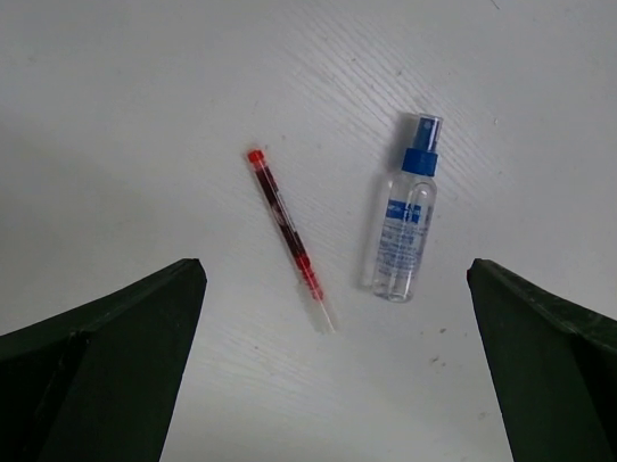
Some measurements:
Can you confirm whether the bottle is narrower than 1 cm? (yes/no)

No

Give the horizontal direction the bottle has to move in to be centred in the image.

left

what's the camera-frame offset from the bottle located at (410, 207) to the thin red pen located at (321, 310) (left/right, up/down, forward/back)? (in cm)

6.2 to the left, 7.4 down, 2.2 forward

